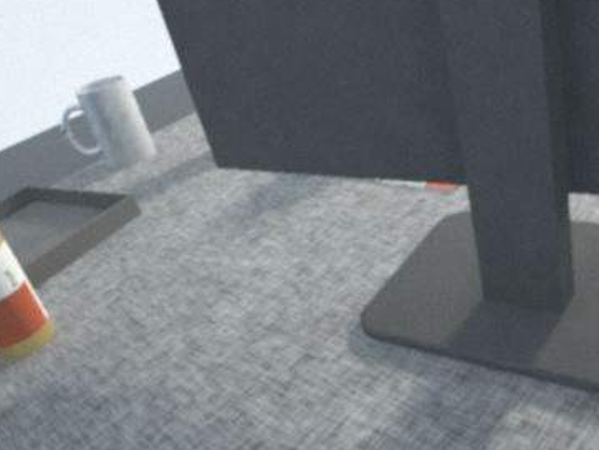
Hey, which is nearer the camera, the mug at (111, 123) or pixel (465, 100)? pixel (465, 100)
I wonder if pixel (283, 181) is further away from the camera than pixel (548, 199). Reply YES or NO. YES
the camera and the monitor at (555, 58) more than 30 inches apart? Reply YES or NO. NO
How far away does pixel (578, 113) sit from the point where this was shot in inches? Round it. 14 inches
So how far away from us is pixel (38, 202) in this picture in inches? Round it. 35 inches
